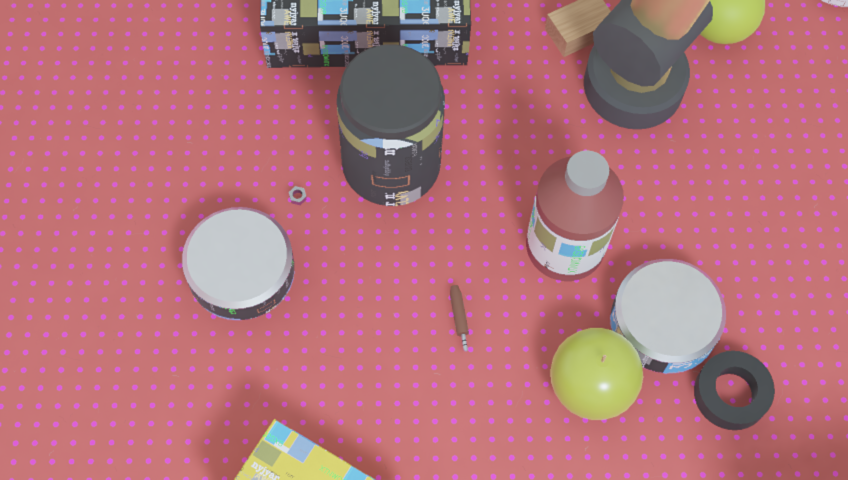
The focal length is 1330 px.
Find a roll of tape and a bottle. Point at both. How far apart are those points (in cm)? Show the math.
Roll of tape: at (746, 372), depth: about 101.4 cm
Bottle: at (574, 216), depth: about 96.3 cm
Difference across the image: about 18.2 cm
Depth difference = 101.4 - 96.3 = 5.1 cm
Total distance = sqrt(difference across the image^2 + depth difference^2) = sqrt(18.2^2 + 5.1^2) = 18.9 cm
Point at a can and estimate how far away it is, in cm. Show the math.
Position in the image: (669, 314)
Edge pixels: (633, 270), (706, 357)
Apparent size = sqrt((706 - 633)^2 + (357 - 270)^2) = 114 px
Actual size: about 8.6 cm
Depth = focal length * actual size / apparent size = 1330 * 8.6 / 114 = 100.3 cm
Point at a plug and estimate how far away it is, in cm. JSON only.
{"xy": [459, 314], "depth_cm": 103.4}
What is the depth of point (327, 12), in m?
1.074
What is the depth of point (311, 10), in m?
1.074
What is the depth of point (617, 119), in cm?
110.0
